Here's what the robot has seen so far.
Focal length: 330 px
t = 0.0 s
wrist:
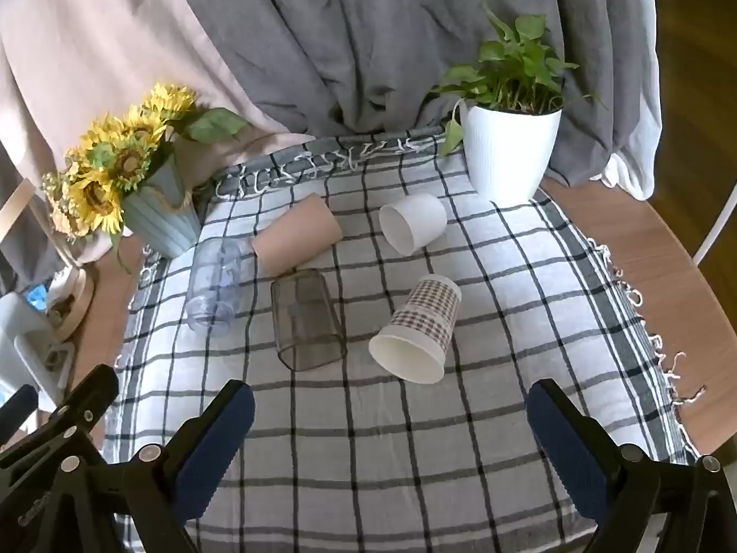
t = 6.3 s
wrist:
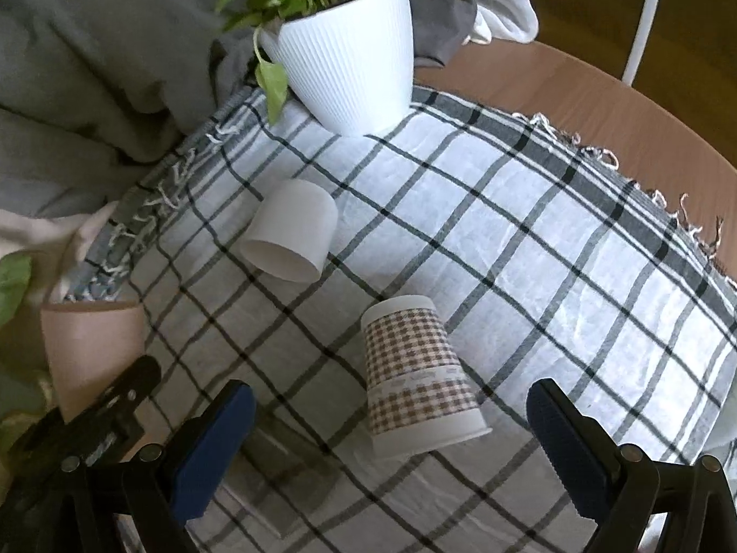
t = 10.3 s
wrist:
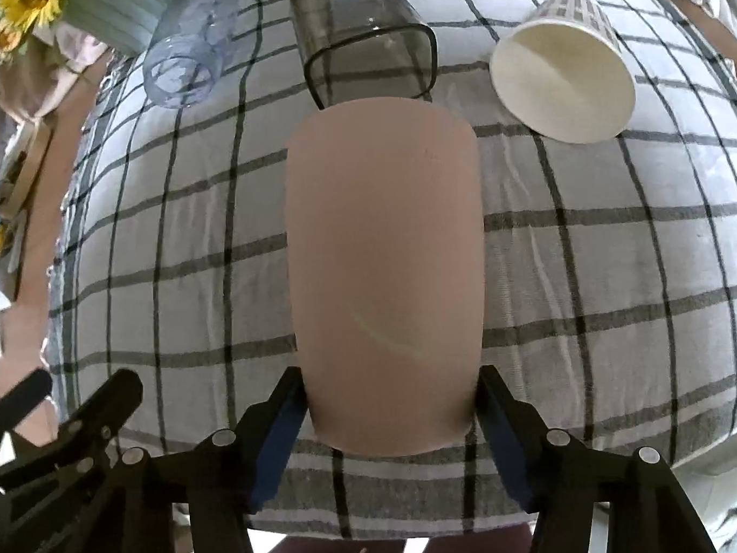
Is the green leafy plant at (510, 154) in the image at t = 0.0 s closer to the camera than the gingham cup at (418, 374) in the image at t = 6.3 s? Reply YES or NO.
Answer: NO
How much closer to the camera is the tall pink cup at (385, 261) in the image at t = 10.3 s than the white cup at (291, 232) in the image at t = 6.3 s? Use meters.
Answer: 0.136m
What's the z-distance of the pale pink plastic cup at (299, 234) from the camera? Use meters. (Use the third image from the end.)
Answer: about 0.403m
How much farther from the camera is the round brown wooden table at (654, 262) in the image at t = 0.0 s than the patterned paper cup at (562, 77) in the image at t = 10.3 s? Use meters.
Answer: 0.245m
